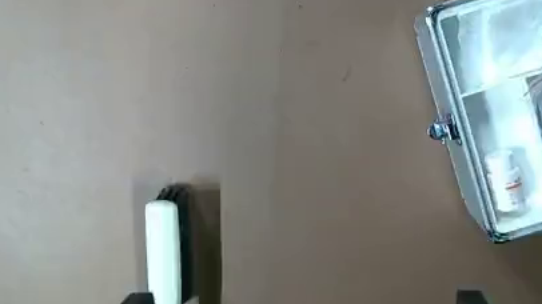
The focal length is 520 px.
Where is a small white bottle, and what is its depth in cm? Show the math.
Location: (502, 170)
Endpoints: (498, 150), (513, 212)
Size in the image = √((513 − 498)² + (212 − 150)²) = 64 px
Real size ≈ 6.4 cm
Depth = focal length × real size / size in the image = 520 × 6.4 / 64 = 52.0 cm
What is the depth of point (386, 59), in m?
0.62
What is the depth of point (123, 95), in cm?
63.3
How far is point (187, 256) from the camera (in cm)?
64.3
